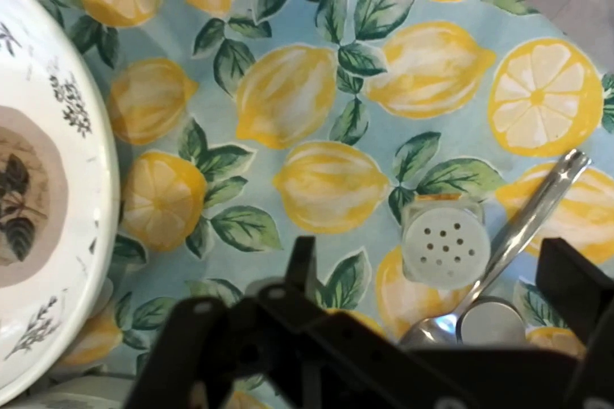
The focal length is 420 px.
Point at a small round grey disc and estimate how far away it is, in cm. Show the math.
Position in the image: (492, 322)
Edges: (460, 322), (523, 322)
Span in pixels = 523 - 460 = 63 px
Physical span ≈ 4.1 cm
Distance from the camera = focal length × physical span / span in pixels = 420 × 4.1 / 63 = 27.3 cm
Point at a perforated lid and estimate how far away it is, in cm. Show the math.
Position in the image: (447, 246)
Edges: (402, 248), (489, 248)
Span in pixels = 489 - 402 = 87 px
Physical span ≈ 3.9 cm
Distance from the camera = focal length × physical span / span in pixels = 420 × 3.9 / 87 = 18.8 cm
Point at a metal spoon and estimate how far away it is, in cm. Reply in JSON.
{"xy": [434, 330], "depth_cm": 28.4}
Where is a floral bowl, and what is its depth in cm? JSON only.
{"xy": [52, 195], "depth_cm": 33.2}
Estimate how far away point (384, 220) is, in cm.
29.9
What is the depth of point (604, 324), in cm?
9.5
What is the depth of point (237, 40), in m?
0.312
